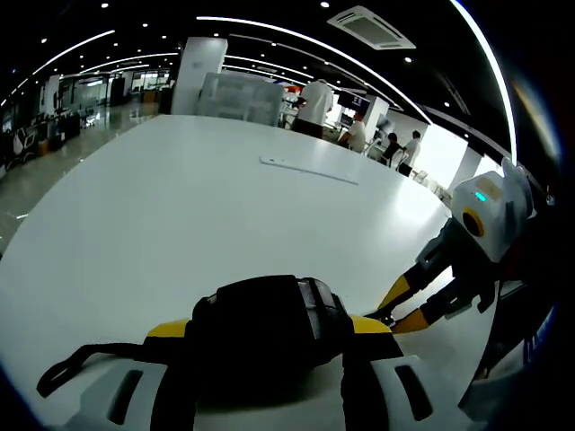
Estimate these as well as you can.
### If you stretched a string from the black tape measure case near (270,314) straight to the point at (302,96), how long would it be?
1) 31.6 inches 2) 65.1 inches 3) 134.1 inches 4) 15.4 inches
3

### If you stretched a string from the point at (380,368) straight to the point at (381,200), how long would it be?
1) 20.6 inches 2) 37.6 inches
1

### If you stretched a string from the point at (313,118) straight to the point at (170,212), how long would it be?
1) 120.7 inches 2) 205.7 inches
1

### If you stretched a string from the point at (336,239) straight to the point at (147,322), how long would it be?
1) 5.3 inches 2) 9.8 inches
2

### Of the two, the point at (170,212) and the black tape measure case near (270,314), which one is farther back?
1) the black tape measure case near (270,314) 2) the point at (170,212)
2

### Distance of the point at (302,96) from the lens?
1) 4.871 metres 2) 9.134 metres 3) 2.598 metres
3

